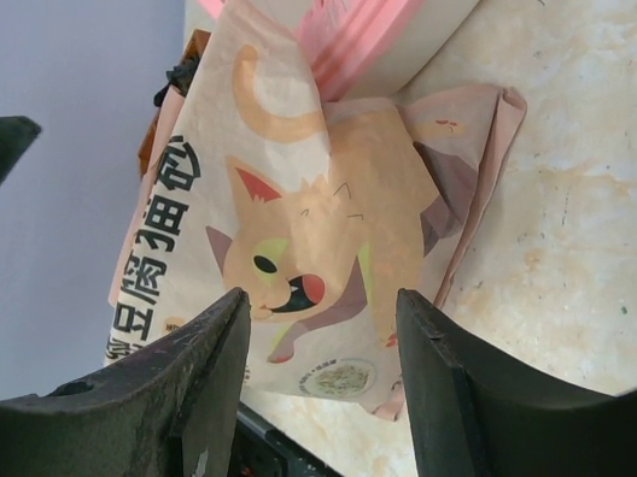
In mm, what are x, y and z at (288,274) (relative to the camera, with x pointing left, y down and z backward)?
(15, 19, -253)

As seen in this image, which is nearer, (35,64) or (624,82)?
(624,82)

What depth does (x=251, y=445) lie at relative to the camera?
522 millimetres

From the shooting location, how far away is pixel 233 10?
0.243 metres

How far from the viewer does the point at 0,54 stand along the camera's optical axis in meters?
0.643

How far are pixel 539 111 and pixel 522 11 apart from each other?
2.52 inches

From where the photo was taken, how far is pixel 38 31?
66.5 centimetres

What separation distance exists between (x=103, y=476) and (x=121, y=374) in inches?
1.10

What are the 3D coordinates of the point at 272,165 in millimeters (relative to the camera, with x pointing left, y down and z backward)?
(24, -38, -248)

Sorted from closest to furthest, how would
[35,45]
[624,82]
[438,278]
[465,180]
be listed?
[624,82] → [465,180] → [438,278] → [35,45]

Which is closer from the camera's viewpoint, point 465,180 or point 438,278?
point 465,180

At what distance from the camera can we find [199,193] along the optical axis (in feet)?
0.803

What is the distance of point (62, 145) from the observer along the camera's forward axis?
691mm

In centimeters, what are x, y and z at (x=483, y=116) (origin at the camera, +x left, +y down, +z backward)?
(-10.0, -7.5, -28.3)

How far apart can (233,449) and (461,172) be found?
41.5cm

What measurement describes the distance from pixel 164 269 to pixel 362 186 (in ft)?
0.362

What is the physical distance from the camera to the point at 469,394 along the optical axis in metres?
0.074

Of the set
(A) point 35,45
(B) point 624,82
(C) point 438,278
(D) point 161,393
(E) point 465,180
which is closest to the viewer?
(D) point 161,393

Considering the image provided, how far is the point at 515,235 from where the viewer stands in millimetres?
282

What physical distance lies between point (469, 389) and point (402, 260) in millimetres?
191

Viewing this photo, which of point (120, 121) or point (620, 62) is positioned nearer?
point (620, 62)

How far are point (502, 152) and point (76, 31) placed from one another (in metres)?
0.666

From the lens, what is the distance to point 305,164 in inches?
9.61
